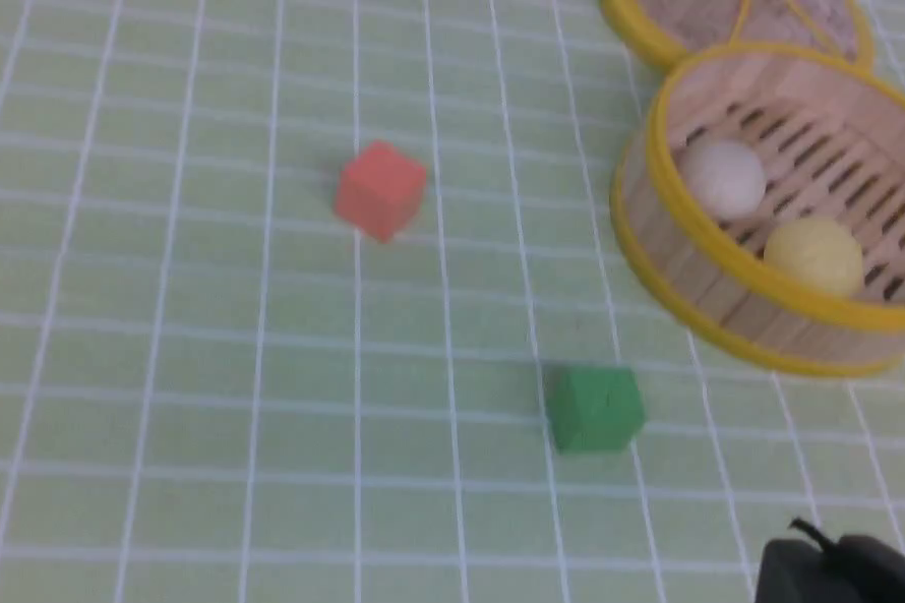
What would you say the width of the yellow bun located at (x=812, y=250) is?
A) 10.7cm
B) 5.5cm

B

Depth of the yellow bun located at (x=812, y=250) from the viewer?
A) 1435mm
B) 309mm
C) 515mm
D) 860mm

C

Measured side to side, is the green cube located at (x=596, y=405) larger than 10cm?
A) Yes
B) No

B

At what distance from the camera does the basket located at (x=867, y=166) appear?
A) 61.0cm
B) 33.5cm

A

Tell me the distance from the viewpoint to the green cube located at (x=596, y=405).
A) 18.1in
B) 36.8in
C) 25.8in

A

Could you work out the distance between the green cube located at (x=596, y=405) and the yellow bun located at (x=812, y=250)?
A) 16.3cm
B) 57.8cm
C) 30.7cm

A

